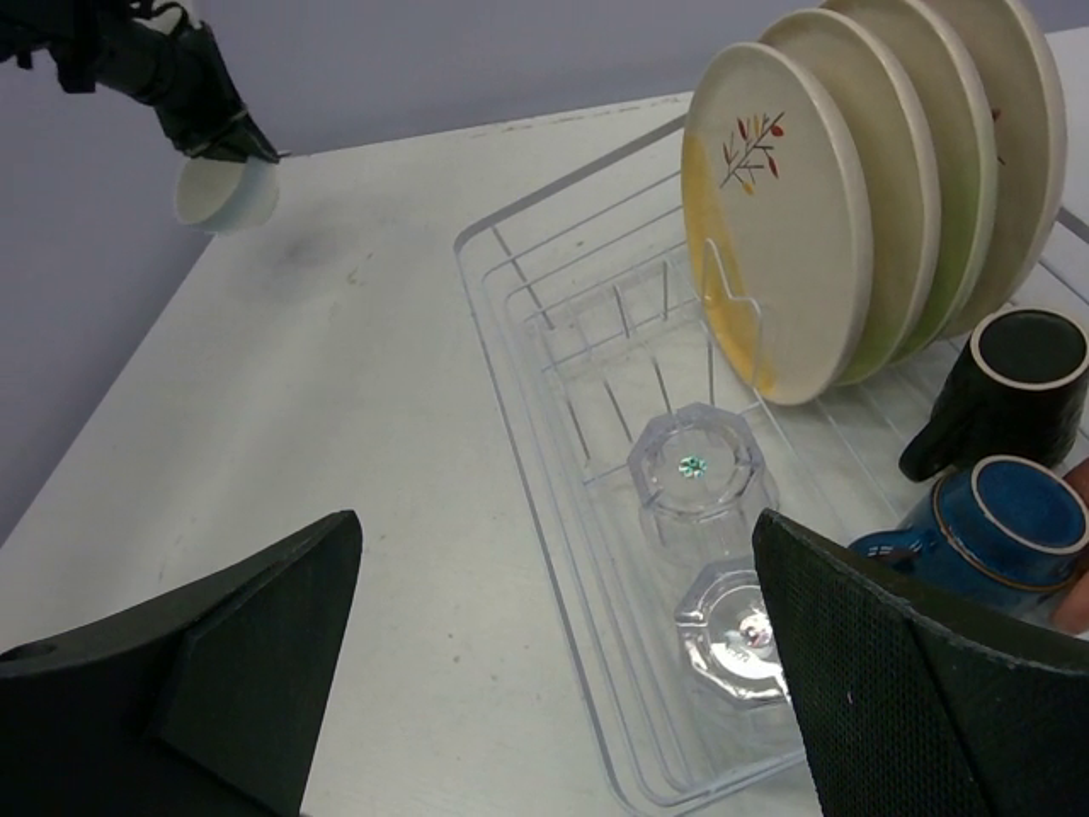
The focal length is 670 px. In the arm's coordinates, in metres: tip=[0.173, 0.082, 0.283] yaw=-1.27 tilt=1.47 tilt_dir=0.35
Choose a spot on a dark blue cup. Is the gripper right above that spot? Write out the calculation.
Dark blue cup: at (996, 537)
Going straight down, the gripper lands at: (707, 670)
Gap right in the image ≈ 0.126 m
Gap up in the image ≈ 0.047 m
Image right, in the arm's axes = (cos(yaw), sin(yaw)) = (cos(-1.27), sin(-1.27)) = (0.296, -0.955)
Image up, in the arm's axes = (-sin(yaw), cos(yaw)) = (0.955, 0.296)
Move = gap right · image right + gap up · image up = 0.126 · (0.296, -0.955) + 0.047 · (0.955, 0.296) = (0.082, -0.106) m
Target = tip + move = (0.173, 0.082) + (0.082, -0.106) = (0.255, -0.024) m
Length of the move = √(0.082² + (-0.106)²) = 0.134 m
Lined up (within 0.02 m)? 0.134 ≥ 0.02, so no
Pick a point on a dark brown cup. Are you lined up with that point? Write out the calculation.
Dark brown cup: at (1011, 399)
Going straight down, the gripper lands at: (707, 670)
Gap right in the image ≈ 0.154 m
Gap up in the image ≈ 0.115 m
Image right, in the arm's axes = (cos(yaw), sin(yaw)) = (cos(-1.27), sin(-1.27)) = (0.296, -0.955)
Image up, in the arm's axes = (-sin(yaw), cos(yaw)) = (0.955, 0.296)
Move = gap right · image right + gap up · image up = 0.154 · (0.296, -0.955) + 0.115 · (0.955, 0.296) = (0.155, -0.113) m
Target = tip + move = (0.173, 0.082) + (0.155, -0.113) = (0.328, -0.031) m
Length of the move = √(0.155² + (-0.113)²) = 0.192 m
Lined up (within 0.02 m)? 0.192 ≥ 0.02, so no
